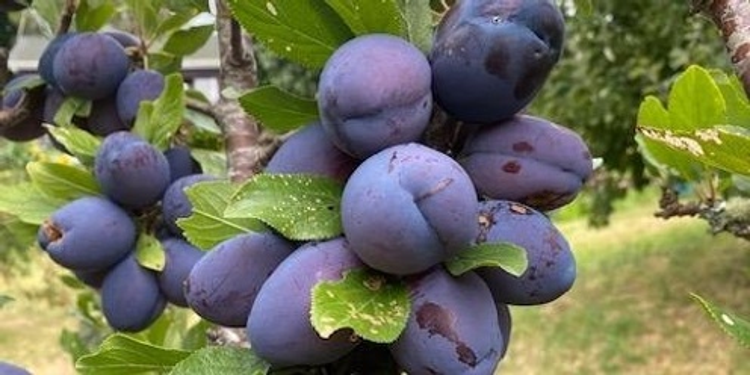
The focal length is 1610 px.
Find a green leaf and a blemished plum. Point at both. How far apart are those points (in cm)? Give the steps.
Green leaf: pixel (291, 204), depth ≈ 53.8 cm
Blemished plum: pixel (528, 162), depth ≈ 55.2 cm
Gap in the image plane ≈ 8.2 cm
Depth gap = 55.2 - 53.8 = 1.4 cm
Distance = √(gap in the image plane² + depth gap²) = √(8.2² + 1.4²) = 8.3 cm
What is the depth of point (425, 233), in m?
0.506
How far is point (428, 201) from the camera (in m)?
0.504
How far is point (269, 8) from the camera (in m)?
0.562
